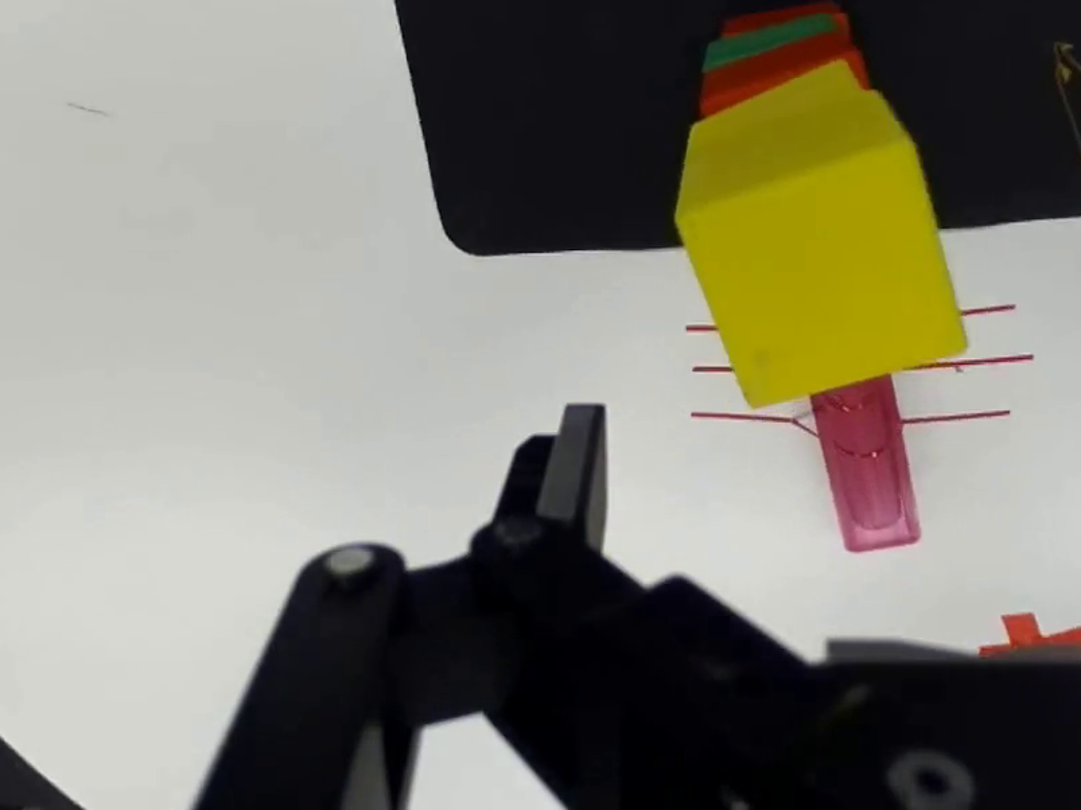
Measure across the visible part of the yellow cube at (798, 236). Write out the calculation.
Actual span ≈ 4.9 cm
Edge pixels: (693, 267), (929, 198)
Span in the image = sqrt((929 - 693)^2 + (267 - 198)^2) = 246 px
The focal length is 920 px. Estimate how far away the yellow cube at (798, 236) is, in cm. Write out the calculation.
Depth = focal length * actual span / span in the image = 920 * 4.9 / 246 = 18.3 cm
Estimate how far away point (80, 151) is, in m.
0.458
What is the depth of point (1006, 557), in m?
0.532
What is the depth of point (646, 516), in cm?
53.5
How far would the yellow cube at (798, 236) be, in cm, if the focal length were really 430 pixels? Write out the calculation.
Depth = focal length * actual span / span in the image = 430 * 4.9 / 246 = 8.6 cm
